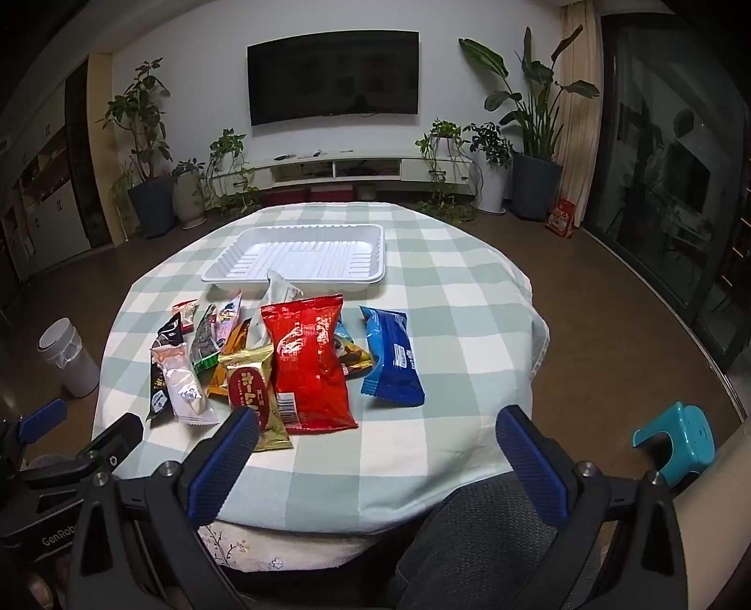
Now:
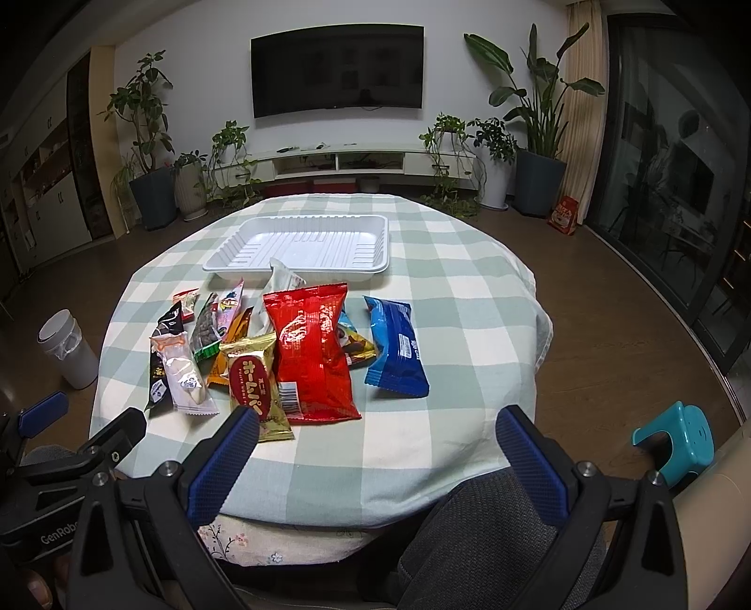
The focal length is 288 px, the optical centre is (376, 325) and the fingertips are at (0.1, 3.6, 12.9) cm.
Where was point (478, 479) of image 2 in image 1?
[473, 485]
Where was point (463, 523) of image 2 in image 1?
[457, 529]
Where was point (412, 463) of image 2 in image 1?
[408, 471]
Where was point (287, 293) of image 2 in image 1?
[284, 305]
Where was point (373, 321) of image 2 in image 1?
[369, 331]
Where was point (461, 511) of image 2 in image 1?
[455, 517]
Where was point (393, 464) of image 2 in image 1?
[389, 472]
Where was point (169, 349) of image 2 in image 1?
[169, 360]
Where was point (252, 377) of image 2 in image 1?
[251, 388]
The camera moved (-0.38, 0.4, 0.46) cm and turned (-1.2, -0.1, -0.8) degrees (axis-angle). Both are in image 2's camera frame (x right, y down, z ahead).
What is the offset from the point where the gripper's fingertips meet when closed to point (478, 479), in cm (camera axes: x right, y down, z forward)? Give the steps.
In image 1: (473, 485)
Lens distortion: too large to triangulate
Depth by eye ≈ 16.0 cm
Right of the camera ≈ 6.6 cm
Down from the camera ≈ 10.0 cm
Offset = (right, down, depth) − fingertips = (6.6, 10.0, 16.0) − (0.1, 3.6, 12.9) = (6.5, 6.4, 3.1) cm
Would the fingertips close on that exact spot? no
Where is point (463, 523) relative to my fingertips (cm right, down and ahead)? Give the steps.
In image 1: (457, 529)
Lens distortion: too large to triangulate
Depth by eye ≈ 14.1 cm
Right of the camera ≈ 5.4 cm
Down from the camera ≈ 12.3 cm
Offset = (right, down, depth) − fingertips = (5.4, 12.3, 14.1) − (0.1, 3.6, 12.9) = (5.3, 8.7, 1.2) cm
Would the fingertips close on that exact spot? no
